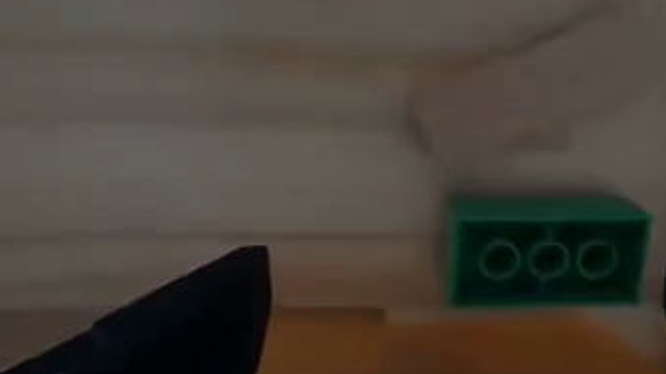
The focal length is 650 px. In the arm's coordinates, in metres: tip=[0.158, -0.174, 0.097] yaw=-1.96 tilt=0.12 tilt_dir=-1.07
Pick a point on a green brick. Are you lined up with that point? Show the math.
Green brick: at (544, 248)
Where the gripper would land: (423, 132)
Error right in the picture: about 0.039 m
Error up in the picture: about -0.037 m
Picture right, in the arm's axes = (cos(yaw), sin(yaw)) = (cos(-1.96), sin(-1.96)) = (-0.379, -0.925)
Picture up, in the arm's axes = (-sin(yaw), cos(yaw)) = (0.925, -0.379)
Move = error right * picture right + error up * picture up = 0.039 * (-0.379, -0.925) + (-0.037) * (0.925, -0.379) = (-0.049, -0.022) m
Goal = tip + move = (0.158, -0.174) + (-0.049, -0.022) = (0.109, -0.196) m
Length of the move = sqrt((-0.049)^2 + (-0.022)^2) = 0.054 m
Lined up (within 0.02 m)? 0.054 >= 0.02, so no
